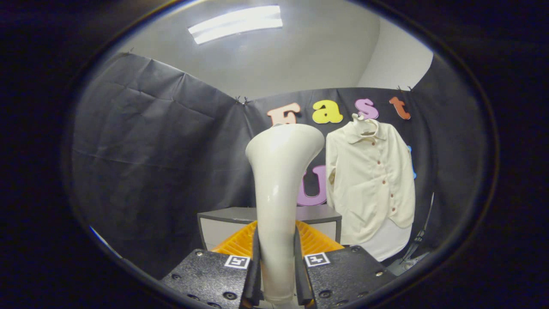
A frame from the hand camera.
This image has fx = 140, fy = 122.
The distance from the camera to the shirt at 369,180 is 0.469 metres.
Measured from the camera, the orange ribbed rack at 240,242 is 0.091 metres away.
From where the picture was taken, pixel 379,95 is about 0.904 metres away.
